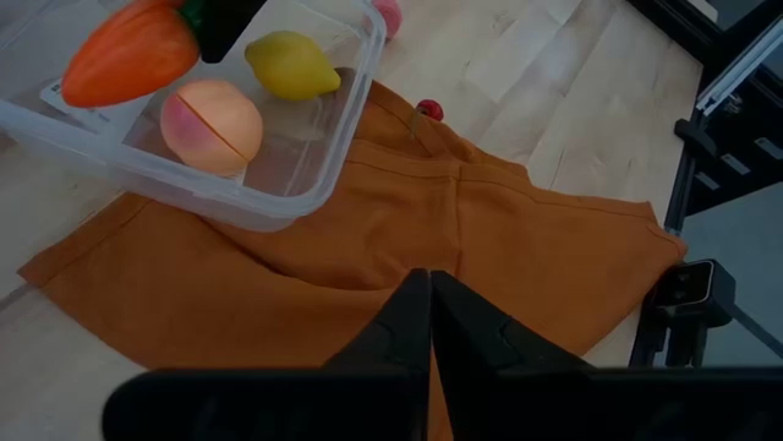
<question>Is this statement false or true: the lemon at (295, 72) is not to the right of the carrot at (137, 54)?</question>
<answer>False.</answer>
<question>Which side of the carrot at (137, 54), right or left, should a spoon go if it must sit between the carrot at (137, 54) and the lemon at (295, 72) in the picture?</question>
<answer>Right.</answer>
